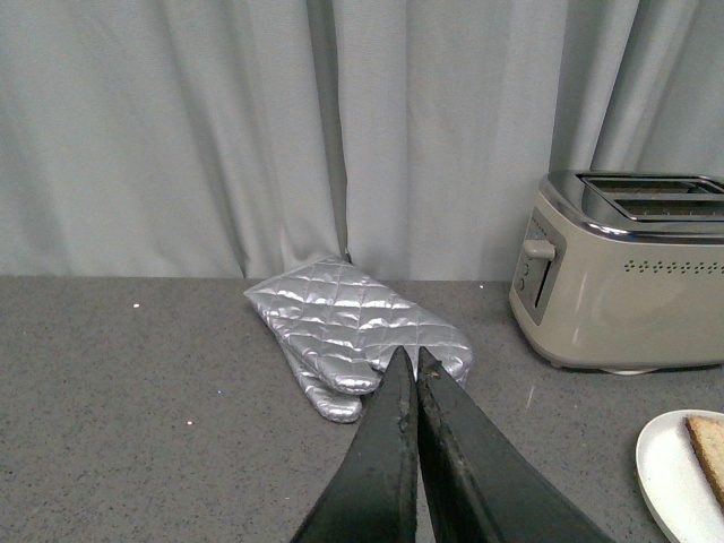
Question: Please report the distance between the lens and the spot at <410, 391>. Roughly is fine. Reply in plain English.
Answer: About 8 cm from the camera.

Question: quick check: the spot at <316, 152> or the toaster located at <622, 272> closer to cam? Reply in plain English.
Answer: The toaster located at <622, 272> is closer to the camera.

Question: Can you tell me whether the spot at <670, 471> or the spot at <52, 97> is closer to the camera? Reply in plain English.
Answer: The spot at <670, 471>, by the look of it.

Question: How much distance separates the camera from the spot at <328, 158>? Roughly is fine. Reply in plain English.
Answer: About 58 cm.

